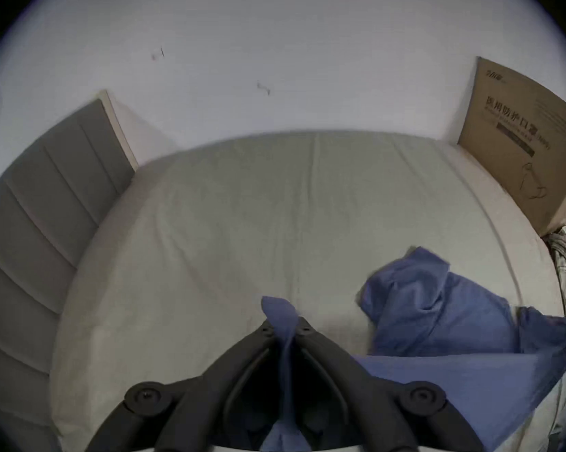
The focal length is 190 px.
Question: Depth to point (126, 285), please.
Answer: 28 cm.

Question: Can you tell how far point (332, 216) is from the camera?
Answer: 35 cm.

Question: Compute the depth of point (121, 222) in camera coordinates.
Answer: 42 cm.

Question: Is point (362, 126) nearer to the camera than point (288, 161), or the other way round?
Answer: Point (288, 161).

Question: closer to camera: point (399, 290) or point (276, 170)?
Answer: Point (399, 290).

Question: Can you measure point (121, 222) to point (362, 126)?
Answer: 87 cm.

